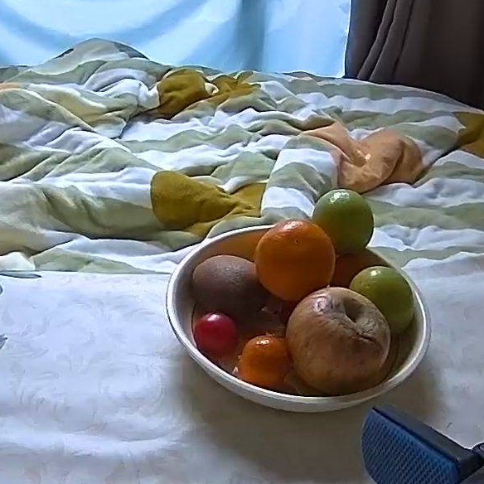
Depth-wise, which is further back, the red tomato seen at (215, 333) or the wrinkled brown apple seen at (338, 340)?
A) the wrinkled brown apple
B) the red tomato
B) the red tomato
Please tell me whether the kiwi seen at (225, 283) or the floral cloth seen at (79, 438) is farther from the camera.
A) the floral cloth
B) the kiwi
B) the kiwi
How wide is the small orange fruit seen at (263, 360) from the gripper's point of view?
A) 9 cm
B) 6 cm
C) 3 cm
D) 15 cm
C) 3 cm
